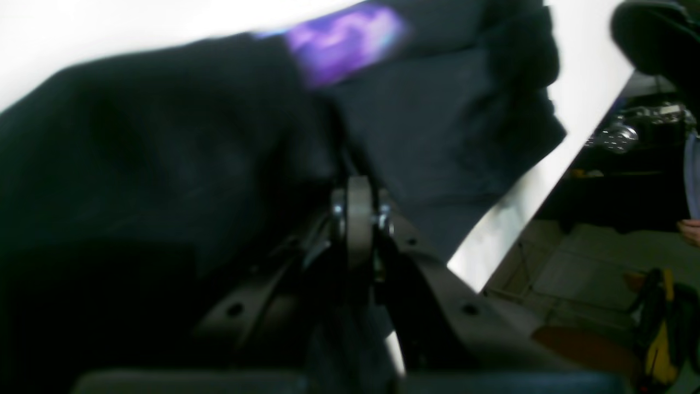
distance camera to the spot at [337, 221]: 3.8in
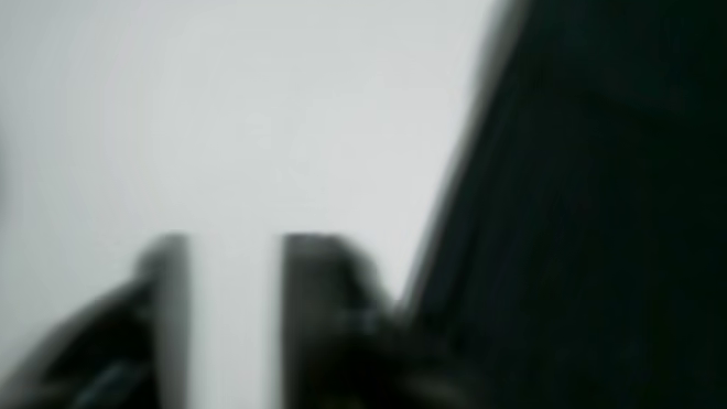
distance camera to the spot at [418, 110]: 9.2in
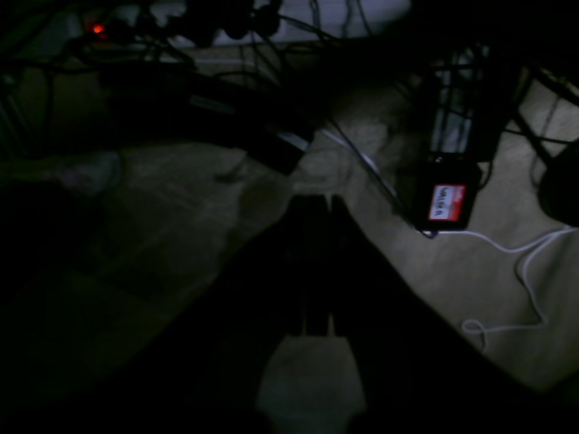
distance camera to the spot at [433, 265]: 29.7in
